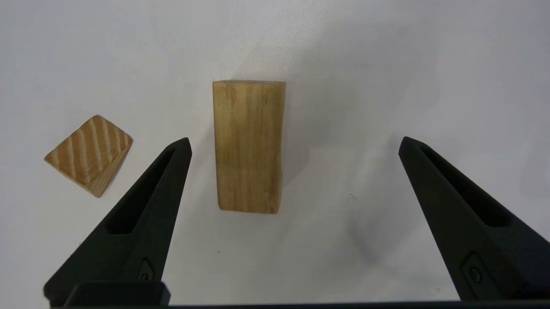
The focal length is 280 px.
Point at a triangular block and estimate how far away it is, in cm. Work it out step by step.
Position in the image: (89, 155)
Endpoints: (70, 179), (111, 122)
Apparent size = √((111 - 70)² + (179 - 122)²) = 70 px
True size ≈ 3.6 cm
Distance = focal length · true size / apparent size = 280 · 3.6 / 70 = 14.4 cm
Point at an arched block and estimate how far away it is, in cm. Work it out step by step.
Position in the image: (249, 146)
Endpoints: (245, 212), (249, 80)
Apparent size = √((249 - 245)² + (212 - 80)²) = 132 px
True size ≈ 6.0 cm
Distance = focal length · true size / apparent size = 280 · 6.0 / 132 = 12.7 cm
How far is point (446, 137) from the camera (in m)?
0.144
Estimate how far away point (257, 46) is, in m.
0.137
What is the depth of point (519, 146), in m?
0.143
